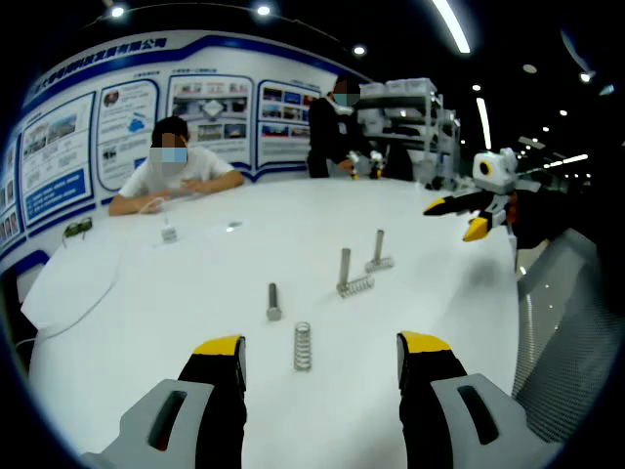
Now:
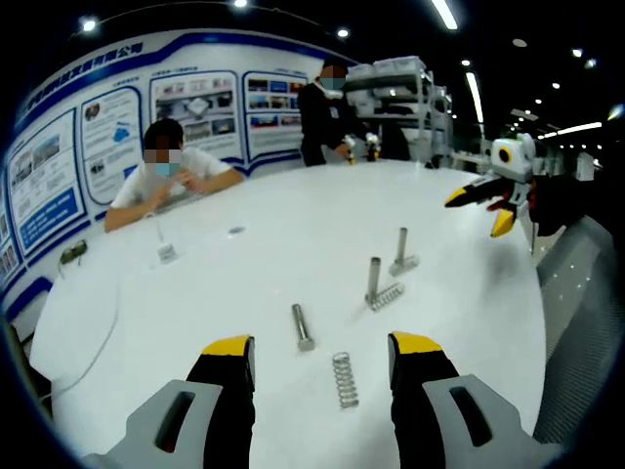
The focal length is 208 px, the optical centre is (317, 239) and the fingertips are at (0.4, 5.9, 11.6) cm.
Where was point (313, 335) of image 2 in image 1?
[282, 308]
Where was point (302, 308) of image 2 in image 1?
[277, 287]
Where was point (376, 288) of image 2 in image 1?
[346, 278]
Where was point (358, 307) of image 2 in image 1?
[330, 293]
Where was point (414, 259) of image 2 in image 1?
[390, 261]
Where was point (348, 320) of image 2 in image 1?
[318, 302]
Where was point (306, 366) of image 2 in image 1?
[272, 334]
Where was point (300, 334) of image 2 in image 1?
[271, 306]
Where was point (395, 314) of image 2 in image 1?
[364, 302]
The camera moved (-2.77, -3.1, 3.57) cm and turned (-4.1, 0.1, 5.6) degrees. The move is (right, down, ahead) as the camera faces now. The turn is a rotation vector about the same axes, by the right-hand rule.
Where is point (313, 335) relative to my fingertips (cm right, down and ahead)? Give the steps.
Same point in image 1: (282, 308)
Lens distortion: too large to triangulate
Estimated depth ≈ 19.8 cm
Right of the camera ≈ -0.4 cm
Down from the camera ≈ 9.9 cm
Offset = (right, down, depth) − fingertips = (-0.4, 9.9, 19.8) − (0.4, 5.9, 11.6) = (-0.8, 4.0, 8.2) cm
If I closed now, would that point be between the fingertips? no
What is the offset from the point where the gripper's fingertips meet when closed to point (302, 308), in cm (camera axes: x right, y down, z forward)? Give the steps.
Same point in image 1: (277, 287)
Lens distortion: small
Without the rotation = (277, 287) rotated by (4.1, -0.1, -5.6) degrees = (281, 275)
Shift in y = 275 − 308 = -33 px
Pixels from centre = 275 − 239 = 36 px
Depth = (focal length × move down − pixels from centre × move ahead) / shift = (208 × (-3.1) − 36 × 3.57) / (-33) = (-644.8 − 128.52) / (-33) = -773.32 / (-33) = 23.4 cm
Right of the camera ≈ -1.8 cm
Down from the camera ≈ 8.2 cm
Offset = (right, down, depth) − fingertips = (-1.8, 8.2, 23.4) − (0.4, 5.9, 11.6) = (-2.2, 2.3, 11.8) cm
If I closed now, would that point be between the fingertips? no
